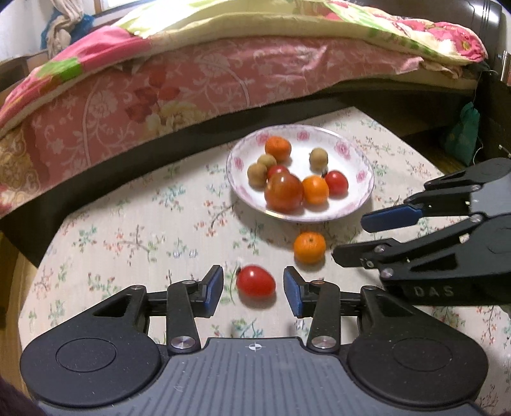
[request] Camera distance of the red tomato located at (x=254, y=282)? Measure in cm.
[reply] 19.7 centimeters.
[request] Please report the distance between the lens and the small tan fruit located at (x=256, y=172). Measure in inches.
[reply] 11.1 inches.
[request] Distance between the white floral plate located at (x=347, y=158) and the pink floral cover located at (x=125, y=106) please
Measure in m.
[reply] 0.314 meters.
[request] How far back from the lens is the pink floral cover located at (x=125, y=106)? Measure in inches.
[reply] 10.3 inches.
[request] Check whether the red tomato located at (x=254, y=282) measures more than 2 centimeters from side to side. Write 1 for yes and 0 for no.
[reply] 1
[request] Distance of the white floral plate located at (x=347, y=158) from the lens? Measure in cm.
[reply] 31.0 centimeters.
